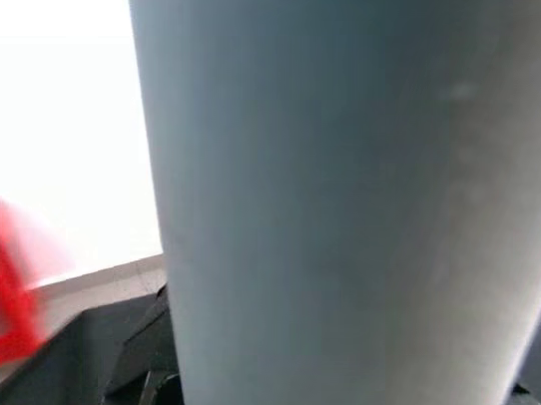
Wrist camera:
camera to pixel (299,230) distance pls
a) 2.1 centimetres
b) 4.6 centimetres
b
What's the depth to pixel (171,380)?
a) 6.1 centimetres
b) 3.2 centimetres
a
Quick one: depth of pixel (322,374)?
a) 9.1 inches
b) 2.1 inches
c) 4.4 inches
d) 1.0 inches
b
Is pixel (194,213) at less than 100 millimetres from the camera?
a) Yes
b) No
a
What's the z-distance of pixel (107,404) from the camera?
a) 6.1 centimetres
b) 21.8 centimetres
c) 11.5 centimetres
a
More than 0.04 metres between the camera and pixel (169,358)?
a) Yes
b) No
a
